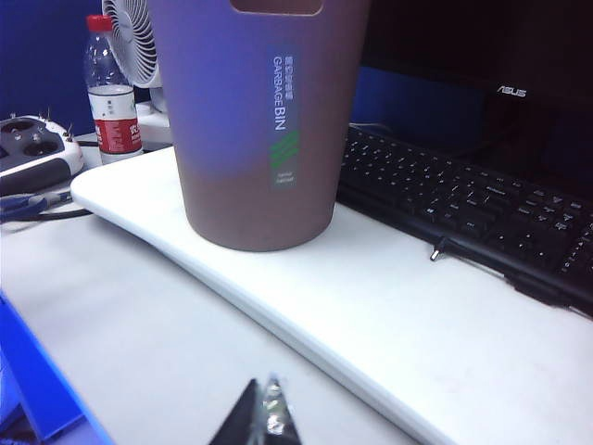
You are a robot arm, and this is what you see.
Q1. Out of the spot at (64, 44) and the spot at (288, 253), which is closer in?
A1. the spot at (288, 253)

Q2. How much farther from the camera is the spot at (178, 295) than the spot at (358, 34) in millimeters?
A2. about 87 millimetres

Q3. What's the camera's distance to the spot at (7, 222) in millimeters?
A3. about 527 millimetres

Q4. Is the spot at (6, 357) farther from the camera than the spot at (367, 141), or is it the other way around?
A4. the spot at (367, 141)

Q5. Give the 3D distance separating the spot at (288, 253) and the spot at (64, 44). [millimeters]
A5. about 597 millimetres

